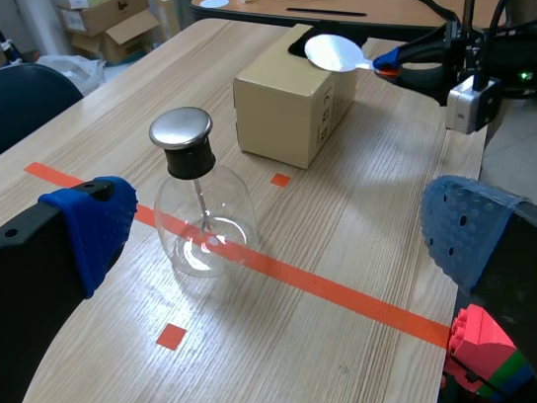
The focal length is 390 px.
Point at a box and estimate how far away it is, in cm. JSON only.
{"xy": [291, 103], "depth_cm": 42.4}
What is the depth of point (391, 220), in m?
0.410
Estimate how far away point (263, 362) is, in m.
0.315
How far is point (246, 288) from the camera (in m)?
0.365
